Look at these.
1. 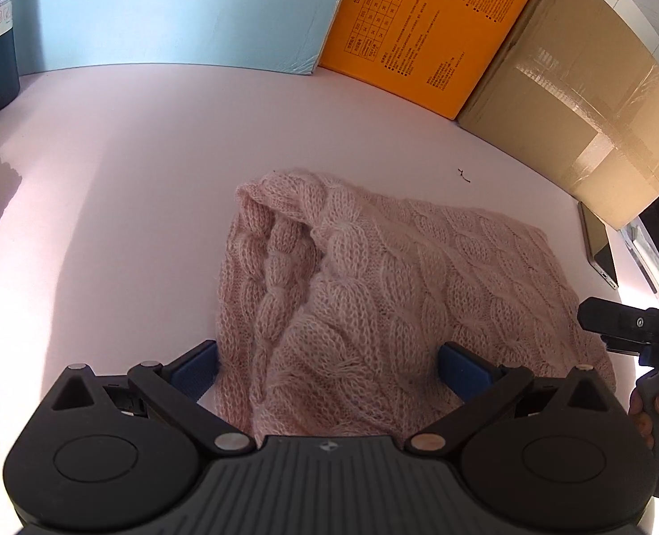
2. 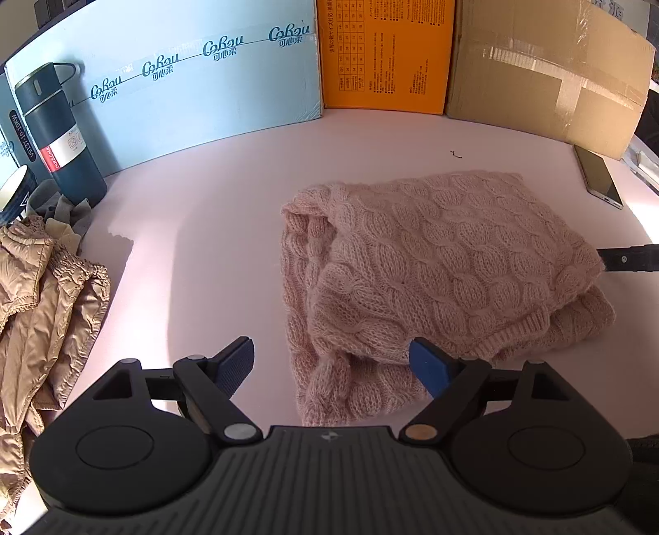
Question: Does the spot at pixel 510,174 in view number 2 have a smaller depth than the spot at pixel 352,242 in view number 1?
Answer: Nope.

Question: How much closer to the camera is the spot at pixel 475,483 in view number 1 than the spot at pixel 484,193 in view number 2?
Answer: 18.1 centimeters.

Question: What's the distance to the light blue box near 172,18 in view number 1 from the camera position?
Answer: 24.1 centimeters.

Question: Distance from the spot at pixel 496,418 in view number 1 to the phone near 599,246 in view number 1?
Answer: 47.0 centimeters.

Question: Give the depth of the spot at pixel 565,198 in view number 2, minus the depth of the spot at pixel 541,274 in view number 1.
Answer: 12.0 centimeters.

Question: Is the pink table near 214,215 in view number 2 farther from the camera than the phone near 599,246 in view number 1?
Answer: Nope.

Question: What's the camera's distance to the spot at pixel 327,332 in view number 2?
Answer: 17.2 centimeters.

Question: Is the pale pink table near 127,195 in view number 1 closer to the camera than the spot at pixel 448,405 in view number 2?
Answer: Nope.

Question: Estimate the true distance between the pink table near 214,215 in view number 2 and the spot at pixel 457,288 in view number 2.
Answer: 24.5 centimeters.

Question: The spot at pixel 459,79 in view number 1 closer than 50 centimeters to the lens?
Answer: Yep.

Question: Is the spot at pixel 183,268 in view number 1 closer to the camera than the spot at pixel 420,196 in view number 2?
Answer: Yep.

